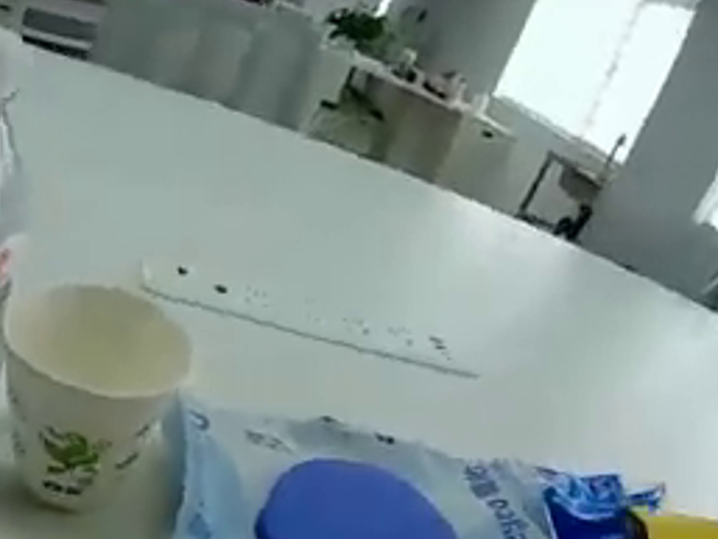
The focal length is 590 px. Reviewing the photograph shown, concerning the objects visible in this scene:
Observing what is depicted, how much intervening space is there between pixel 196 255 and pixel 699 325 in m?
1.157

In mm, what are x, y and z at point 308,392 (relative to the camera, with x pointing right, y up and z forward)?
(-32, -79, 374)

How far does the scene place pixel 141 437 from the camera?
0.687 feet

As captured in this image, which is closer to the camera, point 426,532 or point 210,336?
point 426,532

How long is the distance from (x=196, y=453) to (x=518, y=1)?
5.016 m

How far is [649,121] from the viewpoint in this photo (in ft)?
9.532

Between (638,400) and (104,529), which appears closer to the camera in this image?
(104,529)

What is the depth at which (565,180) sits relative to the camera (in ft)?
9.303

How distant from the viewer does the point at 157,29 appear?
101.8 centimetres

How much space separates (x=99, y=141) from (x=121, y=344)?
1.392 ft

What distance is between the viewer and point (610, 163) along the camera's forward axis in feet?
10.325

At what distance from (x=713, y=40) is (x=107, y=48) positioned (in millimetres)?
2958

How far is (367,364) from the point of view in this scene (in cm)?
43.5

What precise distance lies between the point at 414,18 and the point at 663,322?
18.016 ft

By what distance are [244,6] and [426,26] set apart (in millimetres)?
5245

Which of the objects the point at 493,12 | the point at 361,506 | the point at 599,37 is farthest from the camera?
the point at 493,12

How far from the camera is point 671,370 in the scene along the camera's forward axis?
2.553ft

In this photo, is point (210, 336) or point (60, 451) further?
point (210, 336)

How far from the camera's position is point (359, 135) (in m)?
4.673

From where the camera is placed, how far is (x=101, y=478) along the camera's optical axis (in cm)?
20.9

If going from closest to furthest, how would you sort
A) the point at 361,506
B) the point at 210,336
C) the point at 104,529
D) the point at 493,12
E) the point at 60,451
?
the point at 60,451
the point at 104,529
the point at 361,506
the point at 210,336
the point at 493,12

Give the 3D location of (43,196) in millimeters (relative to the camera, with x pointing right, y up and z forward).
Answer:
(-255, 59, 427)

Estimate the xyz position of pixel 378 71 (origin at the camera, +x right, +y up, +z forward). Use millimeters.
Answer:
(129, 1138, 3268)
